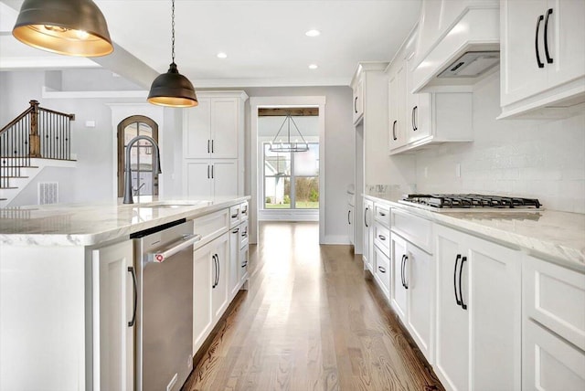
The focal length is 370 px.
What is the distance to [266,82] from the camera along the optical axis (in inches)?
243

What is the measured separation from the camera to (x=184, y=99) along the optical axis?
3.07 metres

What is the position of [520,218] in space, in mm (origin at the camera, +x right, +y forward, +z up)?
(917, 1469, -94)

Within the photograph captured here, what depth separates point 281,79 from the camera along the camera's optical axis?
6133 millimetres

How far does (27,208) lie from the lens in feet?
5.81

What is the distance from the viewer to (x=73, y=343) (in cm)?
105

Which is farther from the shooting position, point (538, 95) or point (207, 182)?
point (207, 182)

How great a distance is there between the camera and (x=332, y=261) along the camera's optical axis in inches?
192

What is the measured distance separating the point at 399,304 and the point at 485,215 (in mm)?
1210

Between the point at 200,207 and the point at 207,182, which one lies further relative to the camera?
the point at 207,182

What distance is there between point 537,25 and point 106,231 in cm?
169

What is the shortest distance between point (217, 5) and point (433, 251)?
316 cm

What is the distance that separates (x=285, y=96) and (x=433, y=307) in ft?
16.5

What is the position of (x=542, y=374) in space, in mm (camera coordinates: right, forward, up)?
(661, 965, -472)

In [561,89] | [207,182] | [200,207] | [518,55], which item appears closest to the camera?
[561,89]

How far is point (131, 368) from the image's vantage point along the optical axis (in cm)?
125

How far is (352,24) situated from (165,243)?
136 inches

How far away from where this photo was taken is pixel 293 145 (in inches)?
408

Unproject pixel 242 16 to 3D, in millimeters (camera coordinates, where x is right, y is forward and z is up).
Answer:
(-530, 3881, 1899)

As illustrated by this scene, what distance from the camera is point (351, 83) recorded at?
18.6 feet

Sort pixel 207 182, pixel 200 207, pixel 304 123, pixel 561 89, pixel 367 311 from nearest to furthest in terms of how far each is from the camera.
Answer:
pixel 561 89
pixel 200 207
pixel 367 311
pixel 207 182
pixel 304 123

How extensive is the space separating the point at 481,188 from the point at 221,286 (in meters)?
1.98

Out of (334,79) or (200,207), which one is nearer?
(200,207)
